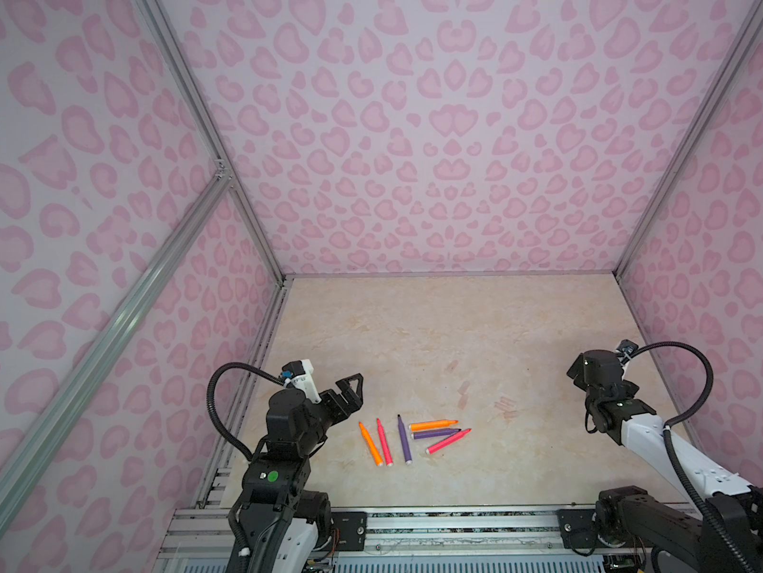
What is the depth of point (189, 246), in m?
0.774
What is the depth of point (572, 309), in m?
1.138
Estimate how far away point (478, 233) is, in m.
1.142
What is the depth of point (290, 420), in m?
0.555
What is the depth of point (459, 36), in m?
0.762
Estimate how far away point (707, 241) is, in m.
0.887
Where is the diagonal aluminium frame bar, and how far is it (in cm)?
(87, 376), 54.8 cm
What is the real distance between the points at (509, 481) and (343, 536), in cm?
37.7
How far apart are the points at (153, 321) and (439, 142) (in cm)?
77.4
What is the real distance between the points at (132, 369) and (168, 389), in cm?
10.6
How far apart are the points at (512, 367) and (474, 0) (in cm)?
85.4
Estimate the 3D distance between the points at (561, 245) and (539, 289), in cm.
15.8
